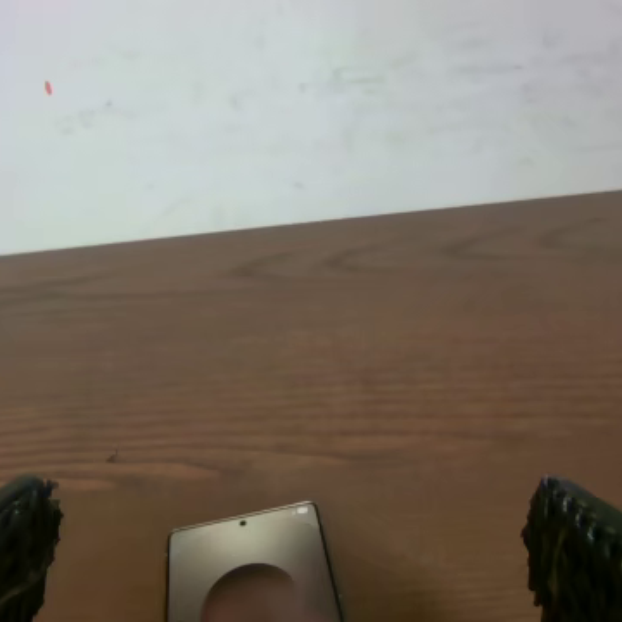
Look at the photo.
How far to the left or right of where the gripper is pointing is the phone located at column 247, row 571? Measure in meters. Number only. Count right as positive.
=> -0.021
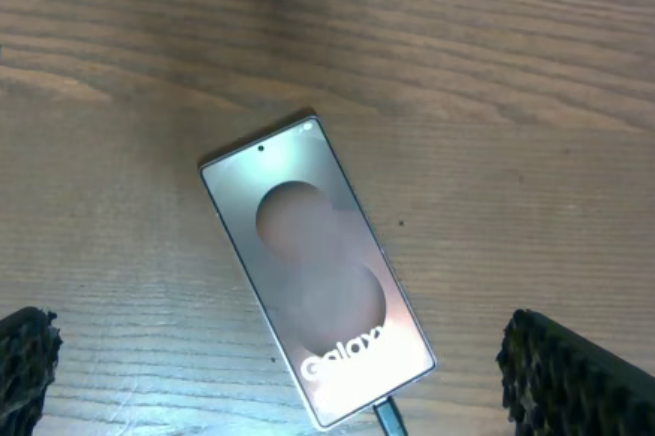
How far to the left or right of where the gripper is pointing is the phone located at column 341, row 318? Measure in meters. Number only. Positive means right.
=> +0.033
